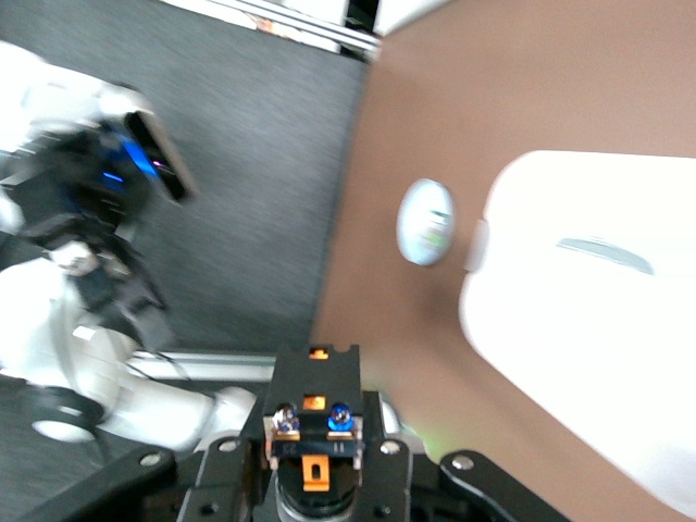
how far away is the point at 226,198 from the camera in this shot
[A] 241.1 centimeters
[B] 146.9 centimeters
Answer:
[B] 146.9 centimeters
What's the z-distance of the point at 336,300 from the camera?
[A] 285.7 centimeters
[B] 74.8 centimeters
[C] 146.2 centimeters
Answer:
[C] 146.2 centimeters
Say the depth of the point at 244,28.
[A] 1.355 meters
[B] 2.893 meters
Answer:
[A] 1.355 meters
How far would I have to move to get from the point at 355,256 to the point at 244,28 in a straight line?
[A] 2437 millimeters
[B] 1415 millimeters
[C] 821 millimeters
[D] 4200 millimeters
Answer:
[C] 821 millimeters
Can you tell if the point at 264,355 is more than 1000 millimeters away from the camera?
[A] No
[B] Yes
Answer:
[B] Yes
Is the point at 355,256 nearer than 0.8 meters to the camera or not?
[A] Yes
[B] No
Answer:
[B] No
